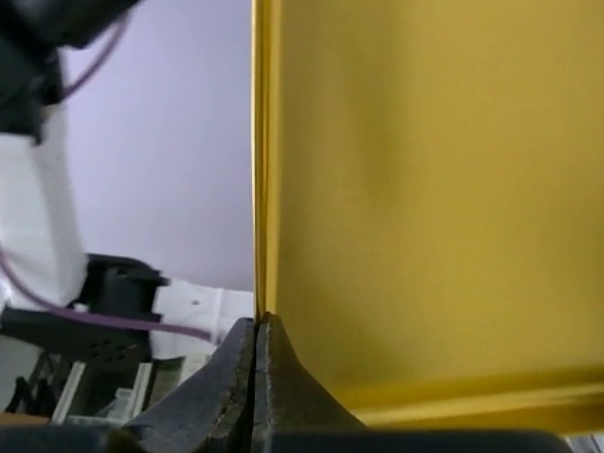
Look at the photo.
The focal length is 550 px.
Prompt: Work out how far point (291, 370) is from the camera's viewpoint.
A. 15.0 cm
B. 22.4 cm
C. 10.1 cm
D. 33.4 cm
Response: C

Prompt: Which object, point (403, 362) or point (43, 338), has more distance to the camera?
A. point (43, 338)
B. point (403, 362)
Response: A

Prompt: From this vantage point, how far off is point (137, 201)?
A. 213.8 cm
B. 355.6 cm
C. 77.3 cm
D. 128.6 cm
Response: C

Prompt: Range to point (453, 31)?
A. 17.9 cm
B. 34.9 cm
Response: A

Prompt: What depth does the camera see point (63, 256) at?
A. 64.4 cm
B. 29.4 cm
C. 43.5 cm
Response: C

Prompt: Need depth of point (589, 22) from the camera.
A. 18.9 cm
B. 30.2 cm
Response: A

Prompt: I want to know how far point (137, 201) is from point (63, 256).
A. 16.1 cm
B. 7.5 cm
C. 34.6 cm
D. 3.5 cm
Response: C

